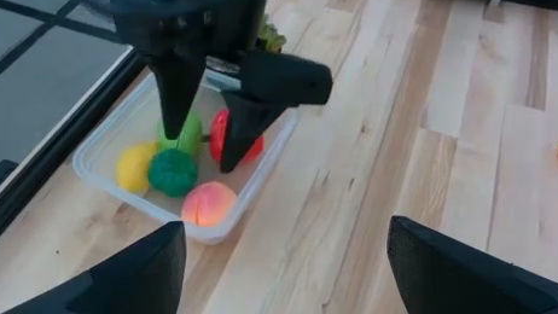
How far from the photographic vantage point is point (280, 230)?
388mm

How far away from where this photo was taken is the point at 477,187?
1.386 ft

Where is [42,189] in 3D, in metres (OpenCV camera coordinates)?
(-0.259, 0.035, 0.407)

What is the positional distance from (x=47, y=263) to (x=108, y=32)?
192.1cm

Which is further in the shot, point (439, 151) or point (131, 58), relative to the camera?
point (131, 58)

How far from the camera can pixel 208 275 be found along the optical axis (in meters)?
0.36

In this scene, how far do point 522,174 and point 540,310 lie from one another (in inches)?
17.01

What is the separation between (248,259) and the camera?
1.208ft

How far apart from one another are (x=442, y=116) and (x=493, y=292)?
448 millimetres

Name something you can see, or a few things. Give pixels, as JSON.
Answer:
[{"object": "clear tupperware", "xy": [102, 170]}]

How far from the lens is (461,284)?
2.99 inches

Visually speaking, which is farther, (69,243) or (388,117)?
(388,117)

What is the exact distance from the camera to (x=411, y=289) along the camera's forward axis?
0.09 meters

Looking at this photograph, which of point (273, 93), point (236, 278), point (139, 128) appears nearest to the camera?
point (273, 93)

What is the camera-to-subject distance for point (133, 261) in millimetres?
77

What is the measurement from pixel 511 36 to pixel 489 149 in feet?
0.71

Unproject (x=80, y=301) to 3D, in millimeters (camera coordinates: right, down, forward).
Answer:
(-32, 23, 60)

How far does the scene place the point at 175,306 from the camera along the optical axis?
0.307 ft
